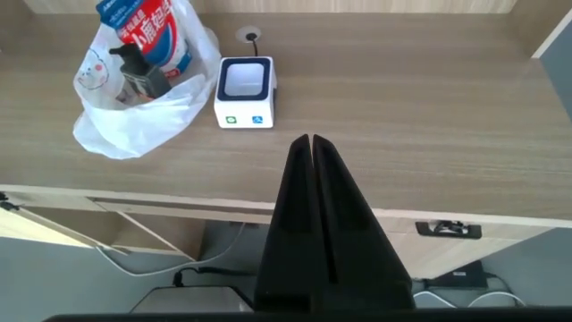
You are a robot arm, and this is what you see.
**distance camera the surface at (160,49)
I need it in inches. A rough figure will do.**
21 in

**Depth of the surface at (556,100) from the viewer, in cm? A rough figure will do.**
50 cm

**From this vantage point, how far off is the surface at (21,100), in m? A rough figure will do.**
0.56 m

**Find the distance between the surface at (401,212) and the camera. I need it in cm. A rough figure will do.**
41 cm

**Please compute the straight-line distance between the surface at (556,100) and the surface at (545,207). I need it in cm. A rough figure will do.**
22 cm

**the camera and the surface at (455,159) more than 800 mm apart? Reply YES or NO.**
NO

